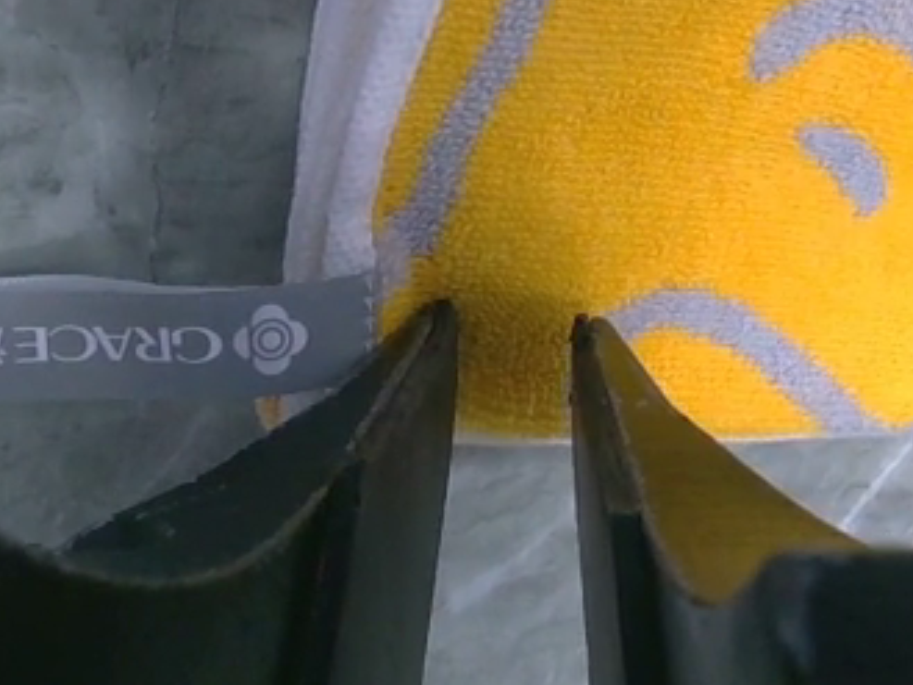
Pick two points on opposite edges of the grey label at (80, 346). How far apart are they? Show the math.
True span ≈ 1.5 cm
Endpoints: (79, 275), (81, 399)
Span in the image = √((81 - 79)² + (399 - 275)²) = 124 px
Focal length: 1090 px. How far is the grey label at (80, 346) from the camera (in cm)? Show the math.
Depth = focal length · true span / span in the image = 1090 · 1.5 / 124 = 13.2 cm
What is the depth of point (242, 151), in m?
0.14
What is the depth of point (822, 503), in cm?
22.5
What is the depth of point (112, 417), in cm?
13.9
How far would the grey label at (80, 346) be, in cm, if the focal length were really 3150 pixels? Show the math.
Depth = focal length · true span / span in the image = 3150 · 1.5 / 124 = 38.1 cm
